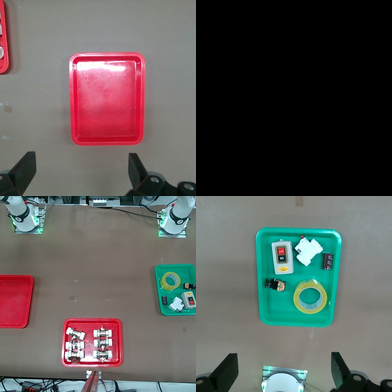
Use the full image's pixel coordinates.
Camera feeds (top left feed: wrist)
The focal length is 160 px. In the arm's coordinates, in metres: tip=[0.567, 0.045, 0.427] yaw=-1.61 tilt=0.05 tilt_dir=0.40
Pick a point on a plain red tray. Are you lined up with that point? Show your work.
Plain red tray: pixel (107, 98)
Going straight down, the gripper lands at: (92, 105)
Offset right in the image ≈ 0.055 m
Offset up in the image ≈ 0.028 m
Image right, in the arm's axes = (cos(yaw), sin(yaw)) = (cos(-1.61), sin(-1.61)) = (-0.039, -0.999)
Image up, in the arm's axes = (-sin(yaw), cos(yaw)) = (0.999, -0.039)
Move = offset right × image right + offset up × image up = 0.055 × (-0.039, -0.999) + 0.028 × (0.999, -0.039) = (0.026, -0.056) m
Target = tip + move = (0.567, 0.045) + (0.026, -0.056) = (0.593, -0.011) m
Distance to move = √(0.026² + (-0.056)²) = 0.062 m
Lined up (within 0.02 m)? 0.062 ≥ 0.02, so no
